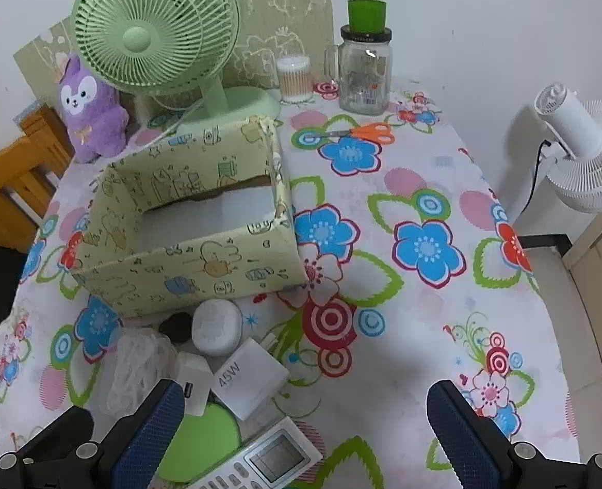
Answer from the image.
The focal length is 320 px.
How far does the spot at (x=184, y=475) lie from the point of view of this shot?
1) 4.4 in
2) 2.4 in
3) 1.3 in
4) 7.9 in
4

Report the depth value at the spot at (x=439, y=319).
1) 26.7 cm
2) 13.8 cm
1

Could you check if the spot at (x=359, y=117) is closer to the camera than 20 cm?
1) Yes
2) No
2

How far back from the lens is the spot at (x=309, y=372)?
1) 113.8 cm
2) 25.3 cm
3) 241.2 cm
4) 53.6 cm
2

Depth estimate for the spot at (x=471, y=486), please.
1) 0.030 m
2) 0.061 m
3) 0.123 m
2

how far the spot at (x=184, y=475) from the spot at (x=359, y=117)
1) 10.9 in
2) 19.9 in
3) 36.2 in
2

